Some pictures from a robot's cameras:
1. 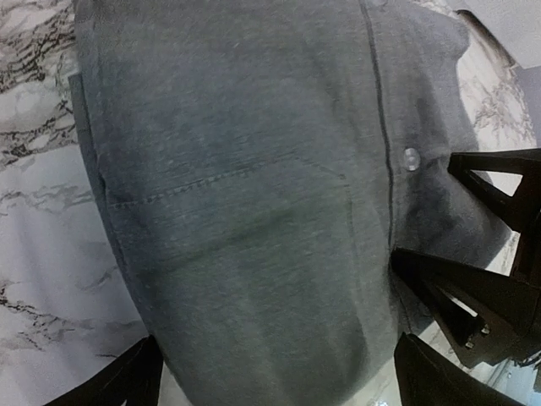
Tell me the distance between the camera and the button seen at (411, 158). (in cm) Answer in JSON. {"answer_cm": 15.2}
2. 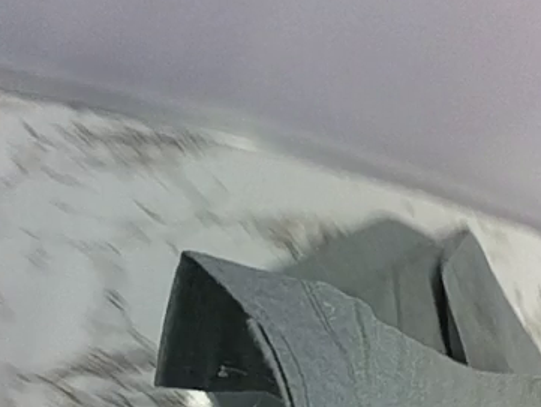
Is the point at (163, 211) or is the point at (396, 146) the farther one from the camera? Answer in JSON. {"answer": "point at (396, 146)"}
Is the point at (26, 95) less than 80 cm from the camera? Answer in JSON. {"answer": true}
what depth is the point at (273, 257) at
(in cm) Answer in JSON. {"answer_cm": 37.5}
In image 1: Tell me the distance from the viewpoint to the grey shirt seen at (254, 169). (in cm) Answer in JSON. {"answer_cm": 10.5}
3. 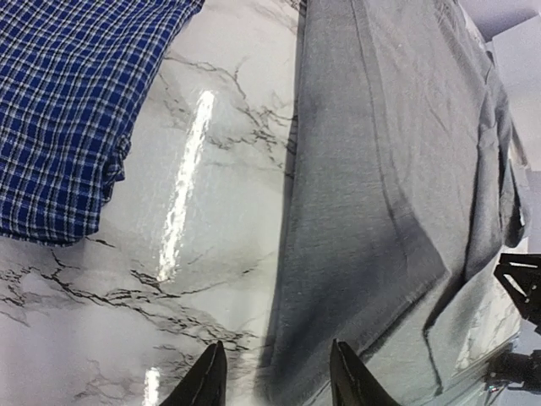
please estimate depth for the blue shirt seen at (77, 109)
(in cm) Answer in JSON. {"answer_cm": 7.5}
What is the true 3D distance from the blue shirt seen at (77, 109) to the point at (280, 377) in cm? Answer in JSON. {"answer_cm": 16.0}
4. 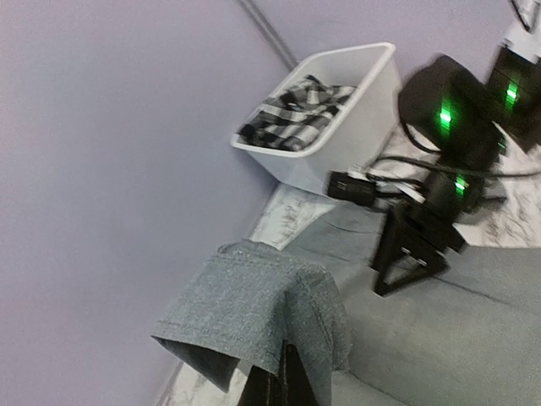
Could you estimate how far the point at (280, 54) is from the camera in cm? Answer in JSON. {"answer_cm": 71.5}
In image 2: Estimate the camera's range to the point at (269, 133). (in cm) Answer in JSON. {"answer_cm": 43.8}
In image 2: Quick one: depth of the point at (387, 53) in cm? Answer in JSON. {"answer_cm": 36.2}
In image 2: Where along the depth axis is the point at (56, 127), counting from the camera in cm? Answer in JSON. {"answer_cm": 37.3}
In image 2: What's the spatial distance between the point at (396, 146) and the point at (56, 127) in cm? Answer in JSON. {"answer_cm": 29.1}
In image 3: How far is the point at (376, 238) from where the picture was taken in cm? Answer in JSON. {"answer_cm": 18.2}
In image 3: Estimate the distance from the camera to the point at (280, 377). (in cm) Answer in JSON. {"answer_cm": 14.2}
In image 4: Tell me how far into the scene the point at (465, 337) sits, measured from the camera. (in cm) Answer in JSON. {"answer_cm": 28.5}
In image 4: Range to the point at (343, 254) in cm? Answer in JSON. {"answer_cm": 48.3}
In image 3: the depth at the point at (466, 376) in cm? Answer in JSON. {"answer_cm": 30.1}
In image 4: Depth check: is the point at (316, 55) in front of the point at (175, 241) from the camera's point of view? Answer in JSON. {"answer": false}
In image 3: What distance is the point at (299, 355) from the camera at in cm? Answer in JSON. {"answer_cm": 14.6}
